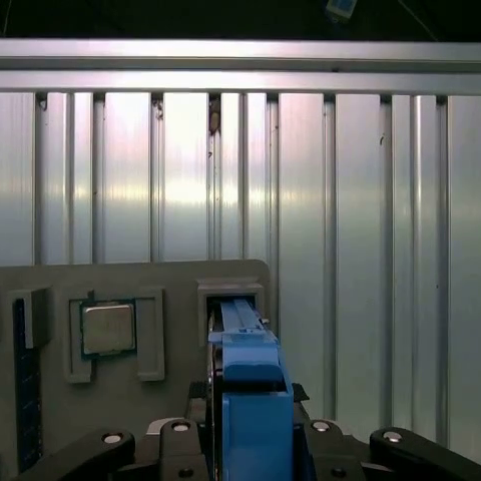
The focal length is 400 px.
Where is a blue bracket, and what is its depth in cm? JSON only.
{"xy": [256, 415], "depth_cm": 11.7}
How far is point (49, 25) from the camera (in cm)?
108.3
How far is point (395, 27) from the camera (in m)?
1.100
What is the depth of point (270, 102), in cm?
27.9
